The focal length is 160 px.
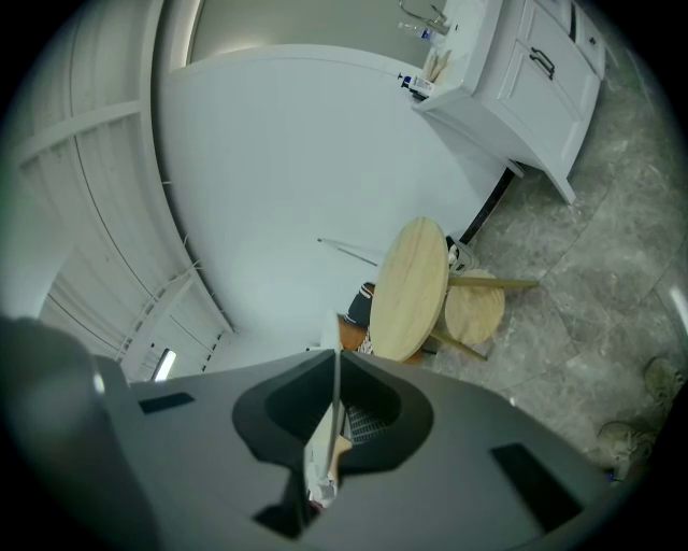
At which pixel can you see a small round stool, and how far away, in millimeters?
[475,310], 637 millimeters

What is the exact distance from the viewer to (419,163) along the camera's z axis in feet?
2.564

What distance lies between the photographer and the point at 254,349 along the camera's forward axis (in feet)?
9.240

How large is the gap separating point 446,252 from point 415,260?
0.161 metres

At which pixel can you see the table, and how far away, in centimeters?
(414,285), 49.5 centimeters

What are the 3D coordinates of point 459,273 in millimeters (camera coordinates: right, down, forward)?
(803, 13, 980)

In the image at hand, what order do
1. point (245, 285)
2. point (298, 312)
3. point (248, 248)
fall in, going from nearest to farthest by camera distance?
1. point (248, 248)
2. point (245, 285)
3. point (298, 312)

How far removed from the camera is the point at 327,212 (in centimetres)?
109.0

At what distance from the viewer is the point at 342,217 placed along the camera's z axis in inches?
43.58

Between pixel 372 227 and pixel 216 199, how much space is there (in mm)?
1282

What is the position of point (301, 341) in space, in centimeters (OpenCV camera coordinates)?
(-80.7, 136.5, 299.5)

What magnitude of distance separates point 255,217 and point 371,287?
3.882 feet

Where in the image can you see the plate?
(335, 361)

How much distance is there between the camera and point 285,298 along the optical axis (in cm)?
192.1

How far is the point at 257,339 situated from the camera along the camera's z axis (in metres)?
2.937

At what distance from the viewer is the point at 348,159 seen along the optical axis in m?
0.832

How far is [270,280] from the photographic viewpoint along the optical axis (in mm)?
1710

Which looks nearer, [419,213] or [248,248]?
[419,213]

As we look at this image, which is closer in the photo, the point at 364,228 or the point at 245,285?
the point at 364,228

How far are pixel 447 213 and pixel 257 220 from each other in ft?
4.655
